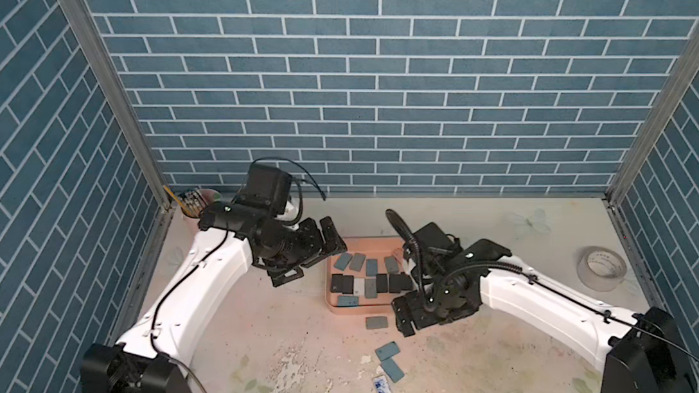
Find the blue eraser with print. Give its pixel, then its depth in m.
(386, 352), 0.955 m
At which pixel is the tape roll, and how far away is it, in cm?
(603, 262), 110.6 cm
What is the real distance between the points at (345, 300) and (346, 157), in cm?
37.1
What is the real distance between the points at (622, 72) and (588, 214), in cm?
35.6
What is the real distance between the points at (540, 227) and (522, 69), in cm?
39.1
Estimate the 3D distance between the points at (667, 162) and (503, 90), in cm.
41.3
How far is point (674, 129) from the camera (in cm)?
104.0
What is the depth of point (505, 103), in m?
1.06
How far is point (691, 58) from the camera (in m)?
0.95
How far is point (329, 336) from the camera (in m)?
0.98
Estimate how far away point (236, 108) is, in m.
1.07
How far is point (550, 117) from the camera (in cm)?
109.1
